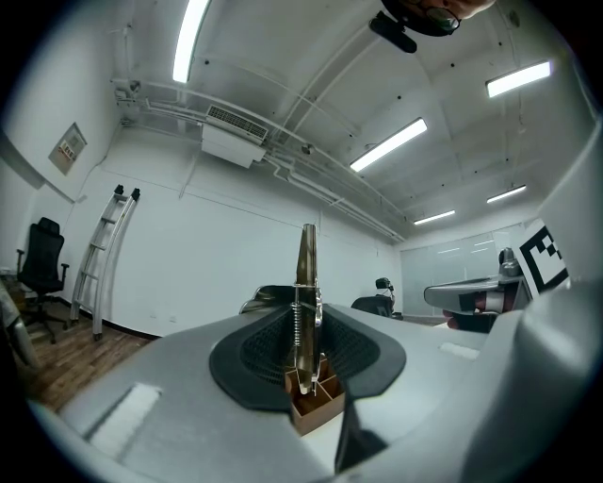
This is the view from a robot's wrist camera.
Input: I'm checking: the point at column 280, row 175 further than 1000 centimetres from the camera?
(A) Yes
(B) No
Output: (B) No
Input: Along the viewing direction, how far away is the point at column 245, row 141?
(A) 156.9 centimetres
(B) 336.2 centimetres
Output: (B) 336.2 centimetres
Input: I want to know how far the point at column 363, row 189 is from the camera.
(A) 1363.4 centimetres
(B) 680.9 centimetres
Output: (B) 680.9 centimetres
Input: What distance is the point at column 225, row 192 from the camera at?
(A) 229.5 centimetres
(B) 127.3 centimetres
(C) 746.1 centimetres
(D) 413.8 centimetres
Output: (D) 413.8 centimetres
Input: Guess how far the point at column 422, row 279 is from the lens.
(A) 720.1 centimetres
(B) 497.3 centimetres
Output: (A) 720.1 centimetres
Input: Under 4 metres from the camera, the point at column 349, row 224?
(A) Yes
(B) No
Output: (B) No
